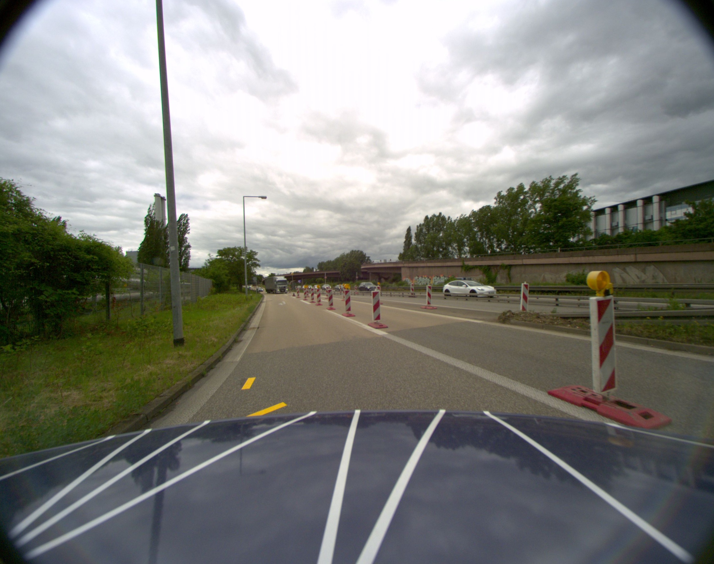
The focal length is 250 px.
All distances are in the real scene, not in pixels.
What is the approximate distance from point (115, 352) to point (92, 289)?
368 cm

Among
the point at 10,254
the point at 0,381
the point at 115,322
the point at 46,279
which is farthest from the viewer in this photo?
the point at 115,322

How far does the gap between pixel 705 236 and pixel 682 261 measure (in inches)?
450

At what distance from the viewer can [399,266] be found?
199ft

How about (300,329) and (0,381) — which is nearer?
(0,381)

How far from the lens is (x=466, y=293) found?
19.4 m

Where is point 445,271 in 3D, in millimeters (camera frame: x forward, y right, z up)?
(45186, 15716, 2408)

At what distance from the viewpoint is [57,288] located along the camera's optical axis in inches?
259

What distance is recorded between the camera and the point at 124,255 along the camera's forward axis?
29.4 feet

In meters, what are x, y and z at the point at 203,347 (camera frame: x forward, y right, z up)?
(6.34, -3.93, -1.57)

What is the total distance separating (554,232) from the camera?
4438 cm

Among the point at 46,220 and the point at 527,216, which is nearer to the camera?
the point at 46,220

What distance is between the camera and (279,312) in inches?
642

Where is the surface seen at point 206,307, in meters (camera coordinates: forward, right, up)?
(18.21, -11.05, -1.62)

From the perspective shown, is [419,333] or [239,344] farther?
[419,333]

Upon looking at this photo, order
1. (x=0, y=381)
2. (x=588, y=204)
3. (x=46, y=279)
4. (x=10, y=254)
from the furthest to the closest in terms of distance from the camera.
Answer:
(x=588, y=204)
(x=46, y=279)
(x=10, y=254)
(x=0, y=381)

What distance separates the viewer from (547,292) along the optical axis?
1695cm

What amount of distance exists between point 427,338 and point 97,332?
32.9 feet

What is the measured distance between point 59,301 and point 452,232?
6803cm

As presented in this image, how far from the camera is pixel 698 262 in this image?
18.3m

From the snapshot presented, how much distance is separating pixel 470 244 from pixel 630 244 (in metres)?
24.4

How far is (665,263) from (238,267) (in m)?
60.4

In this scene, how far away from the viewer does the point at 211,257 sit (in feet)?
137
